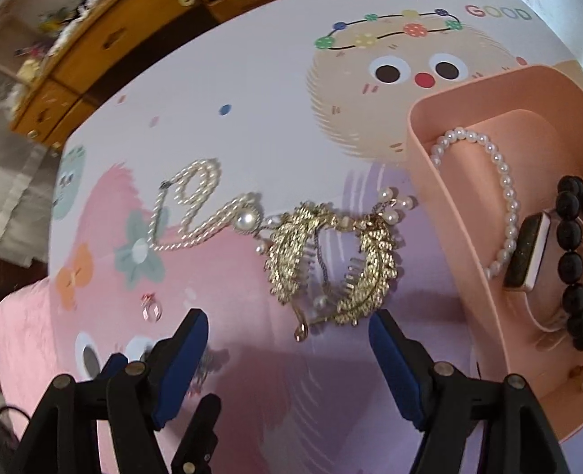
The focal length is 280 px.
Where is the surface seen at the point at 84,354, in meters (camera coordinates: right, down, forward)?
(-0.231, 0.130, 0.221)

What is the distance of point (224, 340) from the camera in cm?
16.5

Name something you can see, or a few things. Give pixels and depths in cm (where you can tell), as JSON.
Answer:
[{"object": "gold leaf hair comb", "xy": [333, 262], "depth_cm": 15.1}, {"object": "peach tray", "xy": [435, 182], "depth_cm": 10.0}, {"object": "pearl bracelet", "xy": [511, 205]}, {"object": "pearl necklace", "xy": [192, 209]}, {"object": "watch", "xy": [527, 254]}, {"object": "black bead bracelet", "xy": [574, 262]}]

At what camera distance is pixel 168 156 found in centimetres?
21.4

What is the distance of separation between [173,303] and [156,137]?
15.6 centimetres

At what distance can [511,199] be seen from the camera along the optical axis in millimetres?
116

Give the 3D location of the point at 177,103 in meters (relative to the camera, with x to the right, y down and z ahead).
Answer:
(-0.109, -0.129, 0.226)

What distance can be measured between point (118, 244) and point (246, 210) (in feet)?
0.464

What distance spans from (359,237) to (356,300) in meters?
0.034

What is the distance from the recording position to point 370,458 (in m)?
0.120

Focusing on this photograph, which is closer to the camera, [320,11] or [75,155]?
[320,11]

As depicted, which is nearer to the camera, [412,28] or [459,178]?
[459,178]

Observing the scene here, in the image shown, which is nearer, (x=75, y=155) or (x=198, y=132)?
(x=198, y=132)

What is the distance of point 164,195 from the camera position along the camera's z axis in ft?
0.676

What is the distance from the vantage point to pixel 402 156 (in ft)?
0.483

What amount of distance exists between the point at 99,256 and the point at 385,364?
270mm

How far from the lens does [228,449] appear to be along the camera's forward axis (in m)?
0.149

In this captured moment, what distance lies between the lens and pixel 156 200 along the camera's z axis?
8.22 inches
